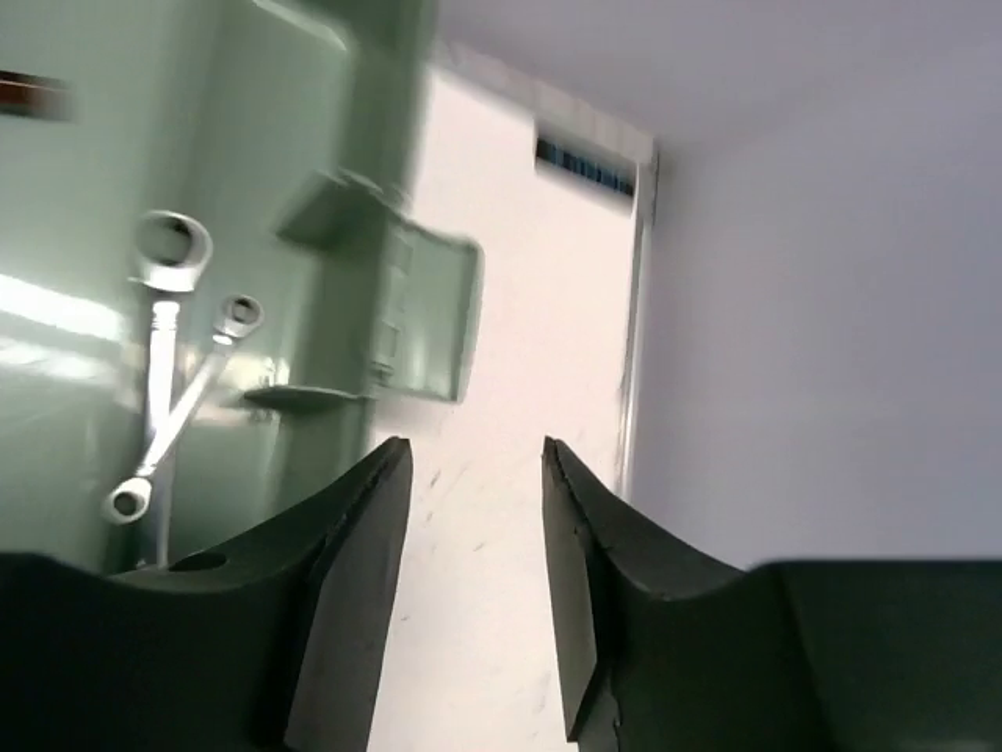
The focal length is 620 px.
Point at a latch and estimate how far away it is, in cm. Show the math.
Position in the image: (425, 314)
Endpoints: (416, 396), (440, 233)
Size in the image = sqrt((440 - 416)^2 + (396 - 233)^2) = 165 px
Real size: about 9.1 cm
Distance from the camera = focal length * real size / size in the image = 620 * 9.1 / 165 = 34.2 cm
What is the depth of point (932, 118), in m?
0.40
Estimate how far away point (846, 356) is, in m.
0.42
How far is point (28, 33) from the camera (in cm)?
30.9
